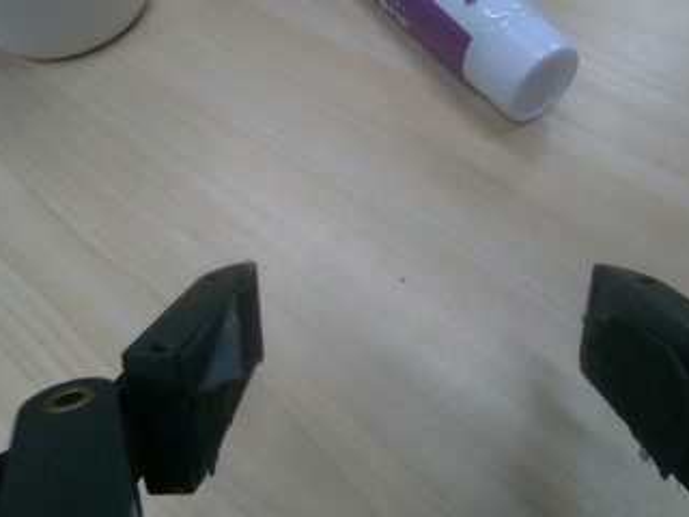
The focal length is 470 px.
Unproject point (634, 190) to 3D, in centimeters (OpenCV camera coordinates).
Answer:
(9.1, -2.1, 14.0)

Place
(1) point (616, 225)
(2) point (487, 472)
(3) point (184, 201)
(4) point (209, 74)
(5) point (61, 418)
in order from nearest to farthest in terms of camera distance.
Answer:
(5) point (61, 418) < (2) point (487, 472) < (1) point (616, 225) < (3) point (184, 201) < (4) point (209, 74)

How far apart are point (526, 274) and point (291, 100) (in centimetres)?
10.5

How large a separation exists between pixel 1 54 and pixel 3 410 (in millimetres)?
159

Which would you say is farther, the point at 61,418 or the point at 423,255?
the point at 423,255

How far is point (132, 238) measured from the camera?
0.512 ft

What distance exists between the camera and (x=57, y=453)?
0.06 metres

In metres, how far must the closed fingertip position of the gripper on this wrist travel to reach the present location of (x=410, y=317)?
0.02

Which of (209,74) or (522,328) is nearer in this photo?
(522,328)

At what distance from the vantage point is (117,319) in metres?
0.14

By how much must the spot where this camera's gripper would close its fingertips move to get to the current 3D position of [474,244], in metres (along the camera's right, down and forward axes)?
(0.022, -0.011, 0.027)

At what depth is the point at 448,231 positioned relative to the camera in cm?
14.2

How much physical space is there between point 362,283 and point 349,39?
107mm

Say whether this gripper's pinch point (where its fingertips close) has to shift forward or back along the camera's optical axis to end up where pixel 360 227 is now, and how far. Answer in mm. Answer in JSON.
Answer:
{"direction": "forward", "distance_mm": 35}

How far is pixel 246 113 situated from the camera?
0.574 ft

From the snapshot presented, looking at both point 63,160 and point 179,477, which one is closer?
point 179,477

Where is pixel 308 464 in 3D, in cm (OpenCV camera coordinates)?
(-0.9, 5.1, 11.7)

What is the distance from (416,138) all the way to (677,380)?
0.11m

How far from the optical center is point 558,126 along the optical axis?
0.507 feet

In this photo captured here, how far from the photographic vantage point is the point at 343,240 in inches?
5.72

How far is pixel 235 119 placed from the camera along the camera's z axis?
174 millimetres

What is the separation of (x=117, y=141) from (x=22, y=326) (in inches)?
2.81

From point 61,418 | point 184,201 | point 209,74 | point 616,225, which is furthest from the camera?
point 209,74

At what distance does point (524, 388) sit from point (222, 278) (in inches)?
3.18

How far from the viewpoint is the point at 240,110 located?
0.578 feet

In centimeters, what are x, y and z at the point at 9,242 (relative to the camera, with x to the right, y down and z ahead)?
(-11.0, -0.5, 16.2)

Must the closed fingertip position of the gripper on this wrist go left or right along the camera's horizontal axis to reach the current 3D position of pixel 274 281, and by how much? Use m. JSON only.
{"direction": "left", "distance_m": 0.038}
